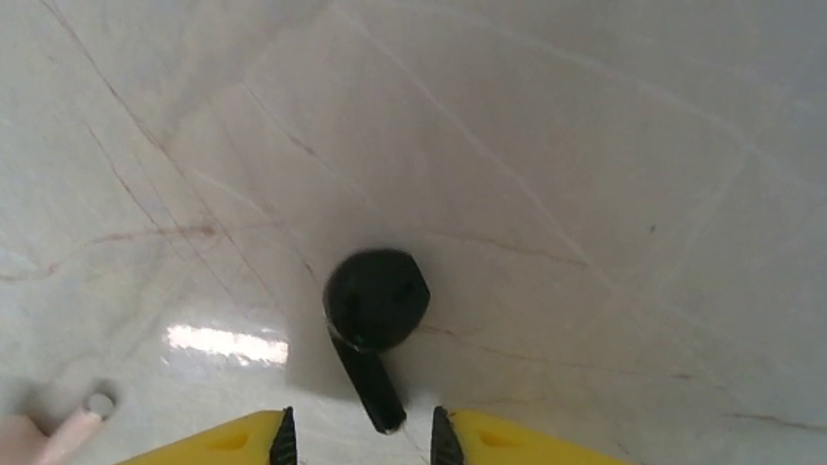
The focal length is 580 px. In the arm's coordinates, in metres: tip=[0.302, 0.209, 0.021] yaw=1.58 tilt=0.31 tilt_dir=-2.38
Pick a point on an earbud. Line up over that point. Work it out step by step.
Earbud: at (15, 451)
Where the gripper would land: (370, 416)
Error right in the image ≈ -0.072 m
Error up in the image ≈ -0.014 m
Image right, in the arm's axes = (cos(yaw), sin(yaw)) = (cos(1.58), sin(1.58)) = (-0.009, 1.000)
Image up, in the arm's axes = (-sin(yaw), cos(yaw)) = (-1.000, -0.009)
Move = error right · image right + error up · image up = -0.072 · (-0.009, 1.000) + (-0.014) · (-1.000, -0.009) = (0.015, -0.072) m
Target = tip + move = (0.302, 0.209) + (0.015, -0.072) = (0.317, 0.137) m
Distance to move = √(0.015² + (-0.072)²) = 0.074 m
Already lined up (within 0.02 m)? 0.074 ≥ 0.02, so no
